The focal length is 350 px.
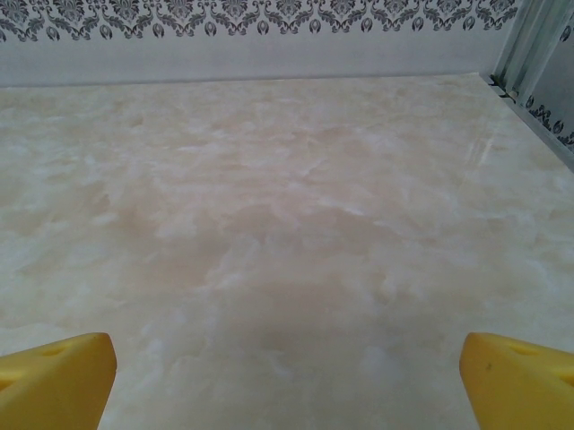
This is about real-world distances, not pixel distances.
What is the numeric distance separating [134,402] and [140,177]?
0.563 feet

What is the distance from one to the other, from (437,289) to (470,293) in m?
0.019

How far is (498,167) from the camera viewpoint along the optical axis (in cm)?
28.5

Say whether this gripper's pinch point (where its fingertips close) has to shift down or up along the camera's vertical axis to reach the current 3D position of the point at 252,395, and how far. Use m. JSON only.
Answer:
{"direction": "down", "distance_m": 0.048}

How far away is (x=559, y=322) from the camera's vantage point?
0.190 meters

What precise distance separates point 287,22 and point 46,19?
0.877ft

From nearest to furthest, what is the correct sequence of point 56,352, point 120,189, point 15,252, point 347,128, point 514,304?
point 56,352, point 514,304, point 15,252, point 120,189, point 347,128

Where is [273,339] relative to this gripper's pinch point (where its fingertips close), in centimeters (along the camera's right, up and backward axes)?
(-0.8, -2.8, -9.2)

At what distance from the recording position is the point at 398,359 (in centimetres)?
17.7

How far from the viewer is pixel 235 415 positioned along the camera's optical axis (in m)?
0.160

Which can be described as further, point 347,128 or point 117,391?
point 347,128

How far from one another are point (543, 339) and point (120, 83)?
467 millimetres

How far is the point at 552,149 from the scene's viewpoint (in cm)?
31.0

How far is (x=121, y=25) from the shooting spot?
394mm

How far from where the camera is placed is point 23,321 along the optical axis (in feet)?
0.634

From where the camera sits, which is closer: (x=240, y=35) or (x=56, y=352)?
(x=56, y=352)

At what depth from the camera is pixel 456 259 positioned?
0.220 m

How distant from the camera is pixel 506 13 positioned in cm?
40.4

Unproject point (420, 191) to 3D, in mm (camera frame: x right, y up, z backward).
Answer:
(100, 21, -265)

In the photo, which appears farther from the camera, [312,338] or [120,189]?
[120,189]

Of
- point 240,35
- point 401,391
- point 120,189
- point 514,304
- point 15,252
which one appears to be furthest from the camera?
point 240,35

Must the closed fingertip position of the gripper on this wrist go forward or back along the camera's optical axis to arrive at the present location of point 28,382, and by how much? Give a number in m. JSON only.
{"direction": "back", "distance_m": 0.027}

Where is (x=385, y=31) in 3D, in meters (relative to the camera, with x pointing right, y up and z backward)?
(0.115, 0.220, -0.411)

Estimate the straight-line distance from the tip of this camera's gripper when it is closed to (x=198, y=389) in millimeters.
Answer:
98

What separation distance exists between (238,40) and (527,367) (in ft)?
1.402

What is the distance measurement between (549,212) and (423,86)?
20.1cm

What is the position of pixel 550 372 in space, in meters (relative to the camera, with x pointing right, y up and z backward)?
(0.052, -0.031, -0.069)
